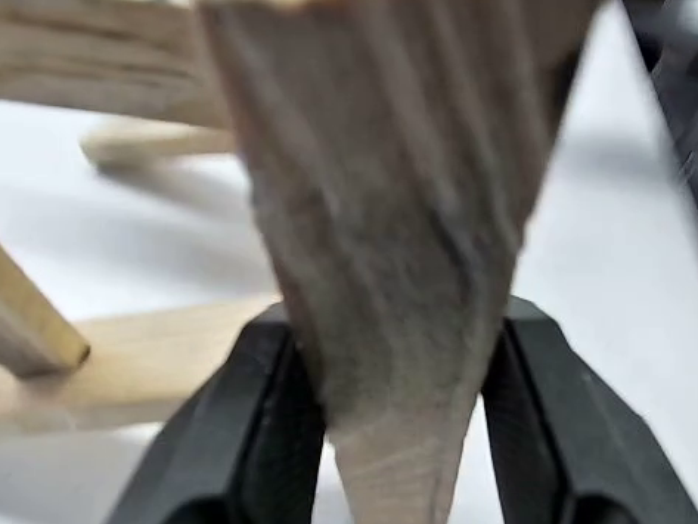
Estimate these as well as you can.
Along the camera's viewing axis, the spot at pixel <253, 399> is 60 millimetres out.
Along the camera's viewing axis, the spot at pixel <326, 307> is 63 millimetres out.
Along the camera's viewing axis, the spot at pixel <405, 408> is 74 millimetres out.
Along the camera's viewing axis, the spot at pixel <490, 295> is 58 millimetres out.
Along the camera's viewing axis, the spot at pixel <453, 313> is 60 millimetres out.
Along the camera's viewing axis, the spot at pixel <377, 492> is 100 millimetres out.
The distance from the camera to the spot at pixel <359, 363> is 69 millimetres.
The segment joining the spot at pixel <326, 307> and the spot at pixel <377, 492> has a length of 60 millimetres.
